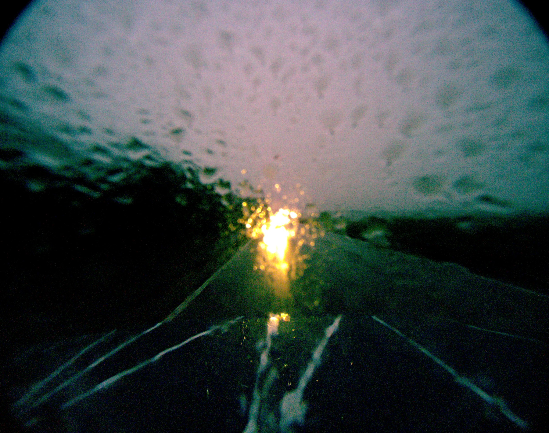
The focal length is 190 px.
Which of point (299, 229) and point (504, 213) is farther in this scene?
point (299, 229)

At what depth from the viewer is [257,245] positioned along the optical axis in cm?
1127

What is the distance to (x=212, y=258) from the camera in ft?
29.2

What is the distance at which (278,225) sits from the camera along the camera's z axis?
27872mm

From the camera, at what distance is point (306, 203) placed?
8.40ft

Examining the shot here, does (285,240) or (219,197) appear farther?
(219,197)

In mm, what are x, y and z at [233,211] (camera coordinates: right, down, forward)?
(-7142, -1294, 32627)

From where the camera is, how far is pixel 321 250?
9.09m

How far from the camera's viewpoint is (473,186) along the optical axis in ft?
5.87

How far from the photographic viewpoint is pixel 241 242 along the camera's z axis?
13.7m

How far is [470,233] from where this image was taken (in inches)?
941

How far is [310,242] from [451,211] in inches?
395

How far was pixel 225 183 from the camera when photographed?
3328 cm

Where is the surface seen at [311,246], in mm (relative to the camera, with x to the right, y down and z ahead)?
(1932, 1506, 10407)

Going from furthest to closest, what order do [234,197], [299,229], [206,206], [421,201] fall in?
[234,197], [299,229], [206,206], [421,201]

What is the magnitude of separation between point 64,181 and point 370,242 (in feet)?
50.4

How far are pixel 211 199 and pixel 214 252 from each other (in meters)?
16.6

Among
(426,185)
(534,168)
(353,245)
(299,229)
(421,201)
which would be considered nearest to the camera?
(534,168)

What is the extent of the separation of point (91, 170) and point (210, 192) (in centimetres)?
1395

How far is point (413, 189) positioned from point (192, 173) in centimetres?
1964

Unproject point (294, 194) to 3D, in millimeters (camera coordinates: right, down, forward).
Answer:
(253, -325, 2579)

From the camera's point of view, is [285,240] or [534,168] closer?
[534,168]

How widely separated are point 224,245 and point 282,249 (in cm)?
483
